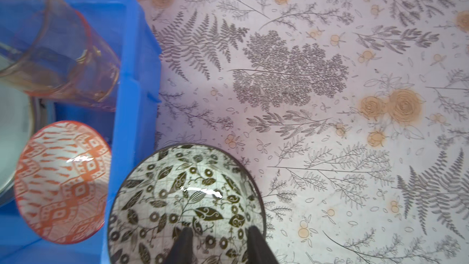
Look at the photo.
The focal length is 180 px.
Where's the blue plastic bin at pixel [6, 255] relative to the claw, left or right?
Left, judging by the image.
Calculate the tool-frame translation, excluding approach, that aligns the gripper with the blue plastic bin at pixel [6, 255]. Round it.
The alignment correction needed for the blue plastic bin at pixel [6, 255] in the gripper's own frame is 19 centimeters left and 8 centimeters down.
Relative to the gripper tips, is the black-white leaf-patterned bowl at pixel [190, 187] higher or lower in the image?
In the image, the black-white leaf-patterned bowl at pixel [190, 187] appears higher than the gripper tips.
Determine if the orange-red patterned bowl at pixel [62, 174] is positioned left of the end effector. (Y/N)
Y
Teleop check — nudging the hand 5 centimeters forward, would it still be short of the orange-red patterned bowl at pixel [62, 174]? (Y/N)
Y
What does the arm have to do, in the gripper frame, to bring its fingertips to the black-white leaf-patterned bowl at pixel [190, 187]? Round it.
You'd move 3 centimeters left, 4 centimeters down and 8 centimeters forward.
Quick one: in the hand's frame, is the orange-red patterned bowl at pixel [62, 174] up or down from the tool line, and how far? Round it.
The TCP, moving up or down in the gripper's own frame to center on the orange-red patterned bowl at pixel [62, 174], needs to go 6 centimeters down.
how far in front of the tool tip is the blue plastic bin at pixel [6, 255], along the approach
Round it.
Something like 4 centimeters.
